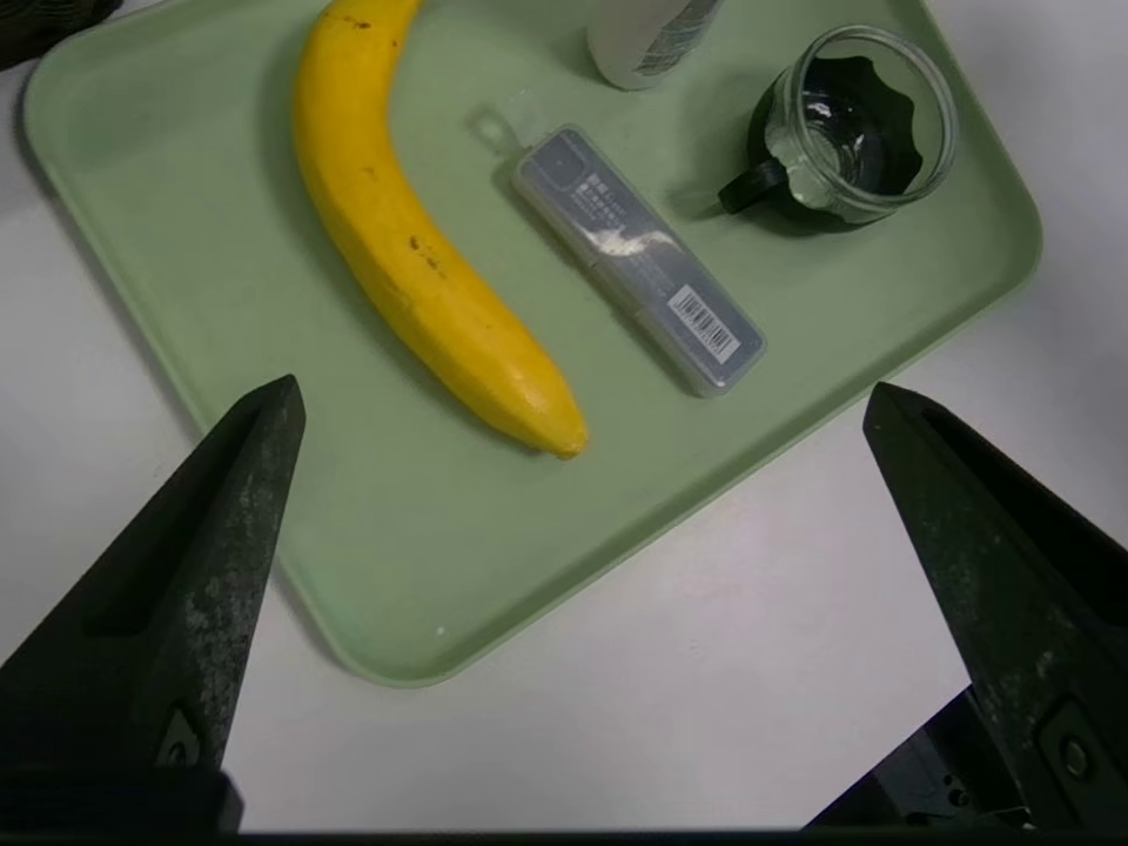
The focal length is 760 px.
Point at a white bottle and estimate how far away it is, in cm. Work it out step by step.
Location: (646, 33)
Edges: (589, 44), (696, 44)
Size in the image = 696 - 589 = 107 px
Real size: about 4.3 cm
Depth = focal length * real size / size in the image = 760 * 4.3 / 107 = 30.5 cm
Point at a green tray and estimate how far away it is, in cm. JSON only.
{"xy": [454, 530], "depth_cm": 29.2}
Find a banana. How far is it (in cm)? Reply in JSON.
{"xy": [443, 309], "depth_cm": 26.3}
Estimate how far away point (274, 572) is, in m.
0.277
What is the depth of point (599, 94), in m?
0.327
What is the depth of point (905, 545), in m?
0.342
